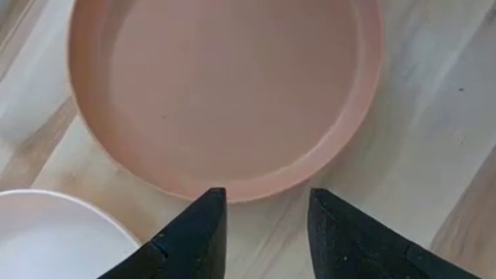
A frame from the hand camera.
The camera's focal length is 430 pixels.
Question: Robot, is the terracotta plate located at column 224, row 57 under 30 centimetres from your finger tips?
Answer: Yes.

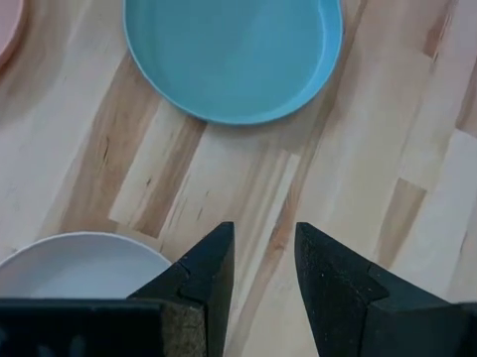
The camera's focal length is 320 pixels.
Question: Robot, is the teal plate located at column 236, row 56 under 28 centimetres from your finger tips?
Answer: Yes.

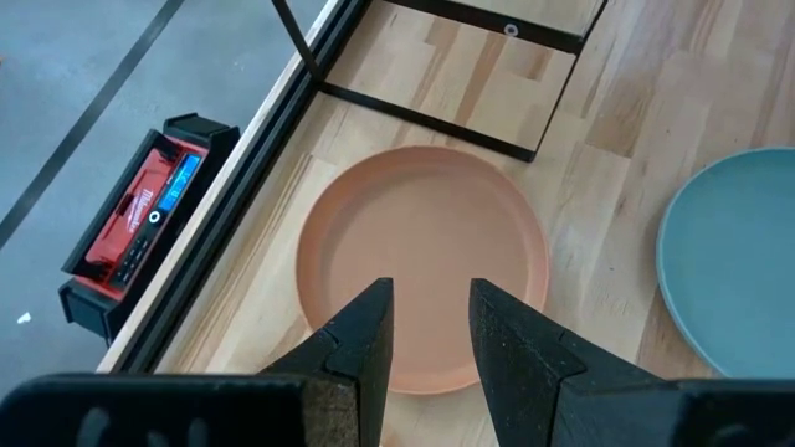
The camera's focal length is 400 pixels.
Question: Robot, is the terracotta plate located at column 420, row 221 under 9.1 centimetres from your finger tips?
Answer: No.

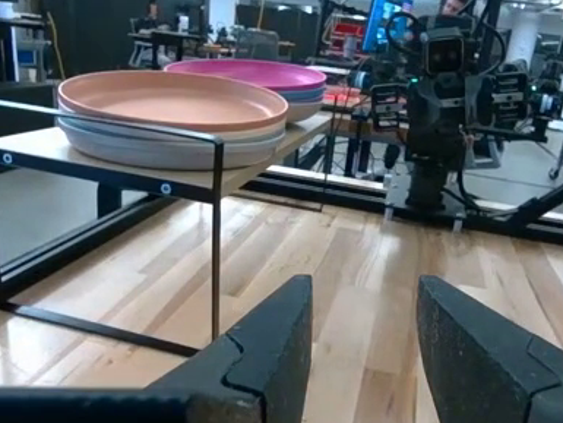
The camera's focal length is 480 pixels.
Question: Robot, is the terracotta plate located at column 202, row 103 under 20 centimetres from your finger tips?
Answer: No.

